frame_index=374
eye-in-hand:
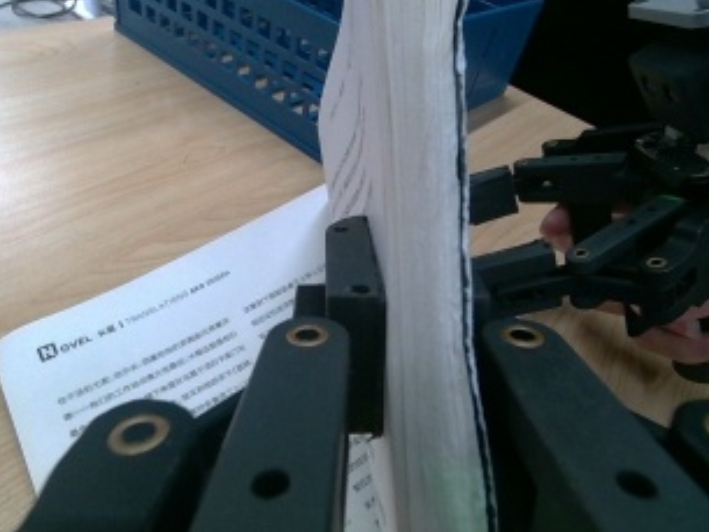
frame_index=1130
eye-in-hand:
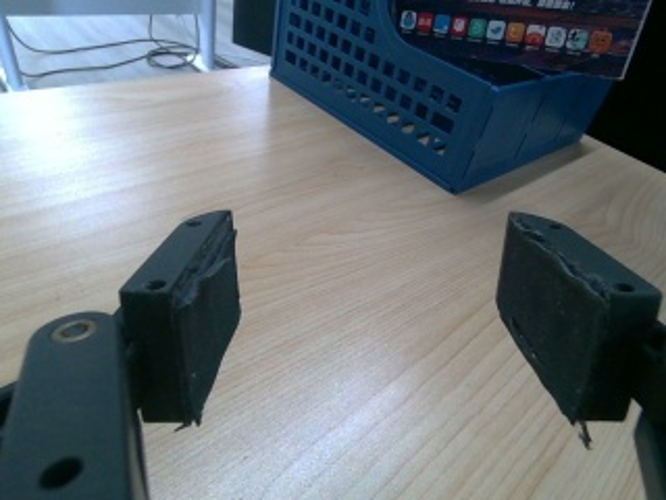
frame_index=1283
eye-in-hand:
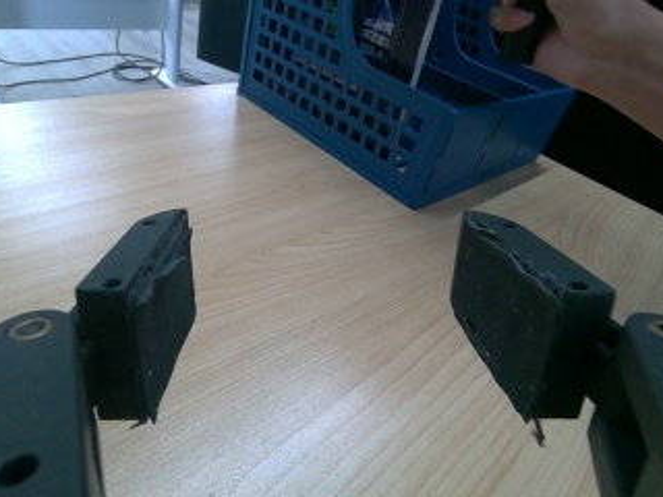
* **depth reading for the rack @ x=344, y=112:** 0.408 m
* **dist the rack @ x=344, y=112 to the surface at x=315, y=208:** 0.109 m
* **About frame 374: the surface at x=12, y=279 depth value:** 0.224 m
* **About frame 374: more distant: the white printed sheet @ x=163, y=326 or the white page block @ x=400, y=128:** the white printed sheet
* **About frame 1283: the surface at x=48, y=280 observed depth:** 0.232 m
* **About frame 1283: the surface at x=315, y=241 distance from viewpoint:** 0.319 m
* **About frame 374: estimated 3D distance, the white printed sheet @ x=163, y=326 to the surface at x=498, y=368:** 0.182 m
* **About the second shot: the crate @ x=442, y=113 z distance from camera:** 0.349 m
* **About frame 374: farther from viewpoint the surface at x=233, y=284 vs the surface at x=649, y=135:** the surface at x=233, y=284
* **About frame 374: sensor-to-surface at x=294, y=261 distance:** 0.257 m
